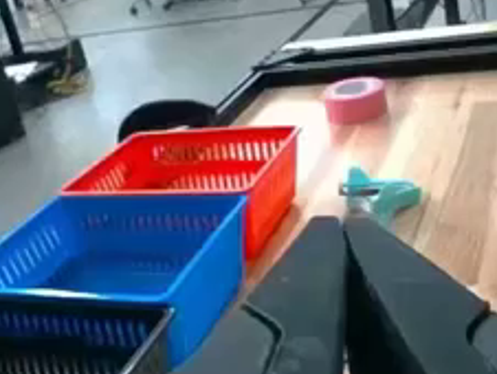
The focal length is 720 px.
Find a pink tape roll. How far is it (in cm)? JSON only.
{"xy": [352, 100], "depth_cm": 67.2}
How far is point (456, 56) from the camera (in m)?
0.757
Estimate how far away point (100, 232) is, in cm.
50.3
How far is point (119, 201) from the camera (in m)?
0.487
